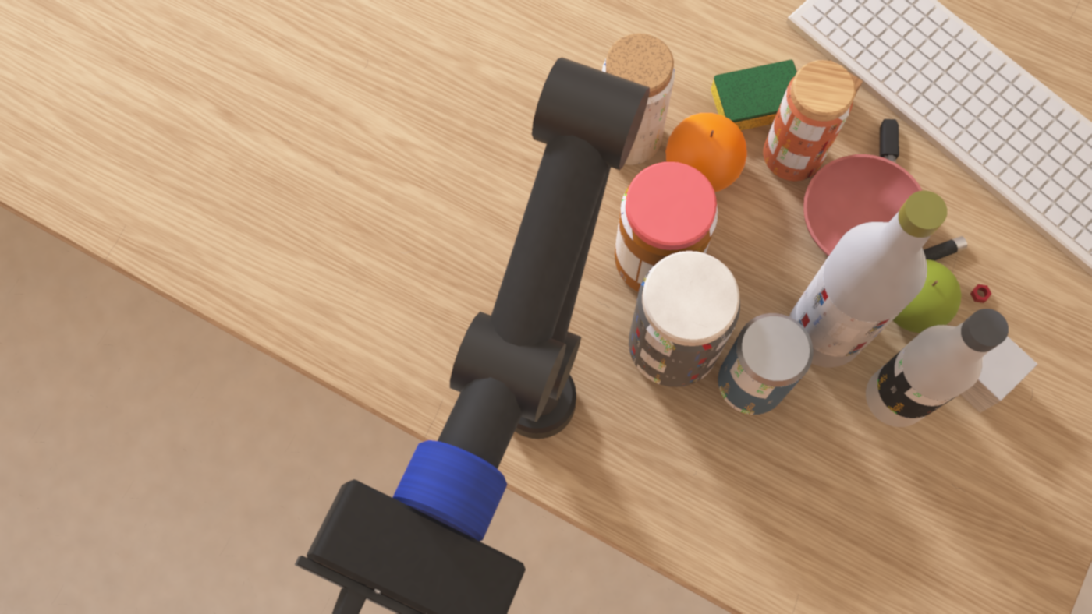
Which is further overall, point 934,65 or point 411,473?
point 934,65

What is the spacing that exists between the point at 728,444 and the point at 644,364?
0.371ft

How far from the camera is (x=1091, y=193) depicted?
3.550 feet

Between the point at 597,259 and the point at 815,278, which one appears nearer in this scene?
the point at 815,278

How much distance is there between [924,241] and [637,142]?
1.128 ft

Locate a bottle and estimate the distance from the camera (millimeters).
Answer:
(934,368), 880 millimeters

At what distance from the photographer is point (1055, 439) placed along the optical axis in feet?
3.345

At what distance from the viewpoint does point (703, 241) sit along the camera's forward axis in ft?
3.135

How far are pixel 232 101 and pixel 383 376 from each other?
0.348 meters

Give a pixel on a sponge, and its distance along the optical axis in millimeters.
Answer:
(753, 93), 1104 millimeters

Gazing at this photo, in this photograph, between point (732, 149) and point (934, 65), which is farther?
point (934, 65)

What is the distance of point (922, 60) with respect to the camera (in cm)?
112.7

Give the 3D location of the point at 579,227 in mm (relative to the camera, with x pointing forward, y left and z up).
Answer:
(688, -21, 51)

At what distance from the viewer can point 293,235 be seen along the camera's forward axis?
3.583 feet

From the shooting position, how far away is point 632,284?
1054 mm

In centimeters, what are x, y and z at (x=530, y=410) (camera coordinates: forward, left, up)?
(68.9, 1.0, -6.6)

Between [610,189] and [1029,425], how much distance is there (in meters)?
0.466

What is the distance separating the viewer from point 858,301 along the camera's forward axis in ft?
2.849

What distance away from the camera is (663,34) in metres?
1.159
